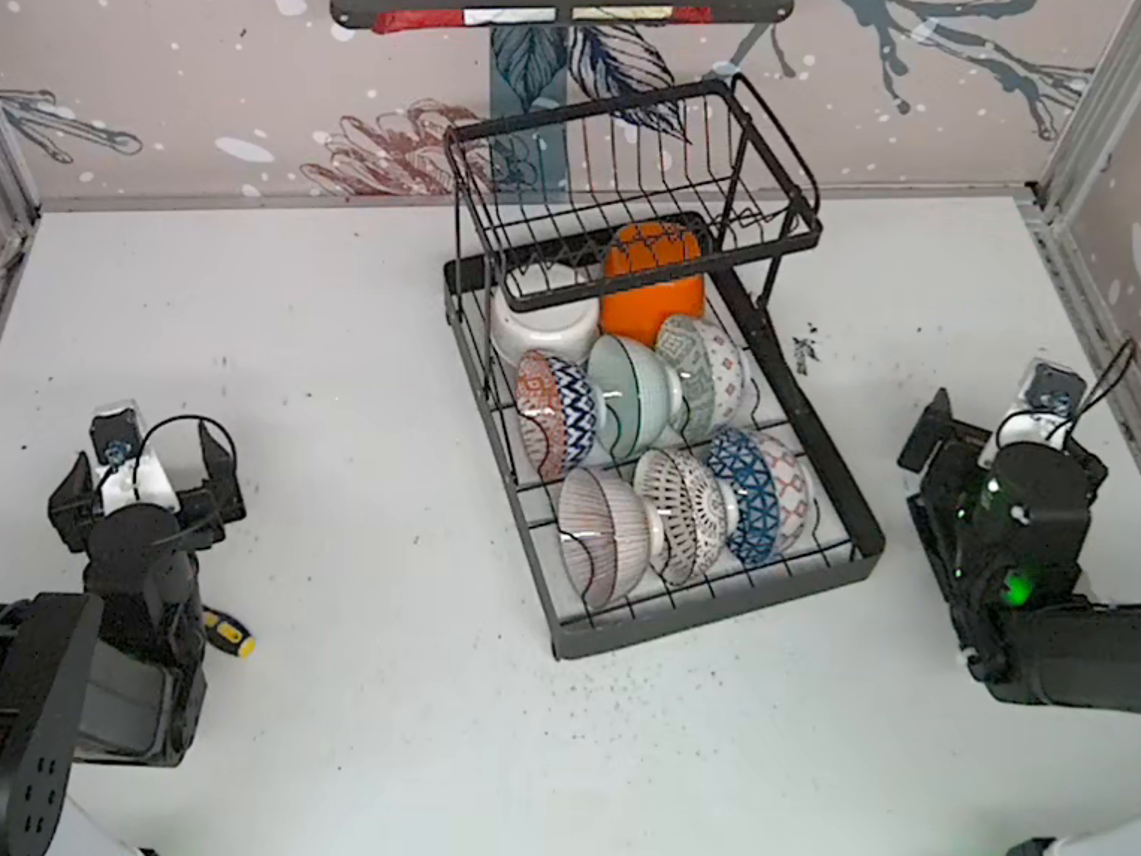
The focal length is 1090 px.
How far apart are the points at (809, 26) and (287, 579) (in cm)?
74.1
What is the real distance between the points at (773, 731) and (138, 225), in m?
0.838
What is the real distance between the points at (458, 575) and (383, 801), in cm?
18.6
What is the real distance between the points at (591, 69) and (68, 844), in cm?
86.1
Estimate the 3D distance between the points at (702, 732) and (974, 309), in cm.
54.5
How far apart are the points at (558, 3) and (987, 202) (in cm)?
61.8
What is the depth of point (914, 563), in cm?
94.8
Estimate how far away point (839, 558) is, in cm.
93.7
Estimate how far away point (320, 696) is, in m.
0.905
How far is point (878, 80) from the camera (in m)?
1.173
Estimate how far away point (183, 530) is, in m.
0.821
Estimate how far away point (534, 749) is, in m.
0.855
